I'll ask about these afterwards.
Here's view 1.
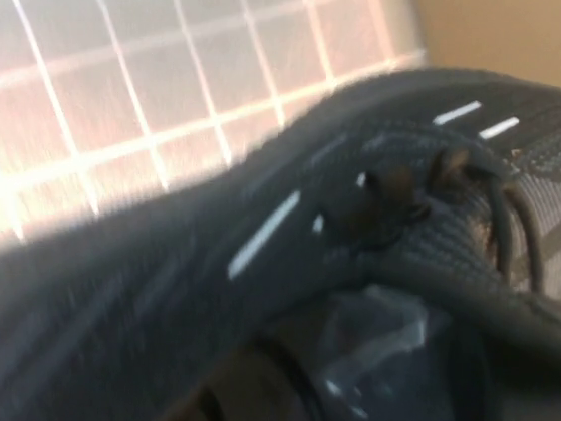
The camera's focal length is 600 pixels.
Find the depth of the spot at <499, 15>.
I'd say 12.8 inches.
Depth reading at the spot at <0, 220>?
Depth: 11.9 inches.
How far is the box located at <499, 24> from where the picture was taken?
I'd say 12.9 inches.
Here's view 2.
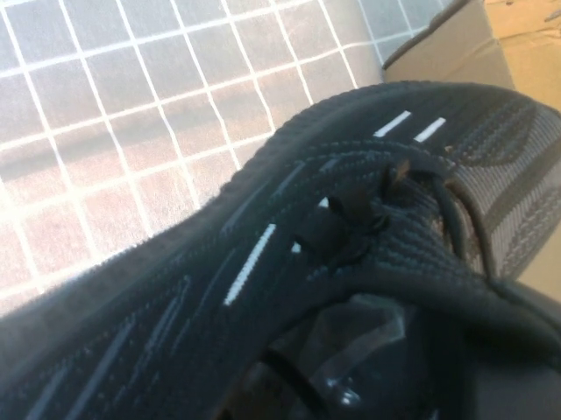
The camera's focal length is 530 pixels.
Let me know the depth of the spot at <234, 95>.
The camera is 16.2 inches from the spot at <234, 95>.
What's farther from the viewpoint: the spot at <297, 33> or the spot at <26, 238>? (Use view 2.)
The spot at <297, 33> is deeper.
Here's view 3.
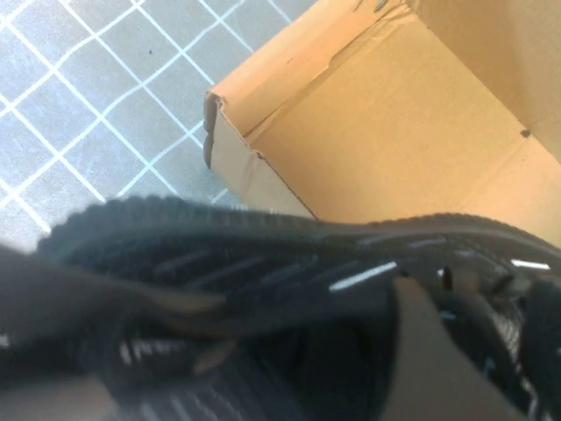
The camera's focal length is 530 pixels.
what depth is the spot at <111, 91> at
I'd estimate 15.1 inches.
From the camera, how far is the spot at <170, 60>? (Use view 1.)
13.2 inches.
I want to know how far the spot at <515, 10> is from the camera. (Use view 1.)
I'd estimate 12.4 inches.
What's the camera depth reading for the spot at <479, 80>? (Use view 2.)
It's about 13.8 inches away.
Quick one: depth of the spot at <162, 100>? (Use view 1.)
I'd say 13.1 inches.
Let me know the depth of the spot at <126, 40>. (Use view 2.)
15.5 inches, roughly.
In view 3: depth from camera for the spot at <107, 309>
That's 4.9 inches.
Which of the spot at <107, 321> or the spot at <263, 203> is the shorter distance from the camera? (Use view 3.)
The spot at <107, 321> is closer to the camera.
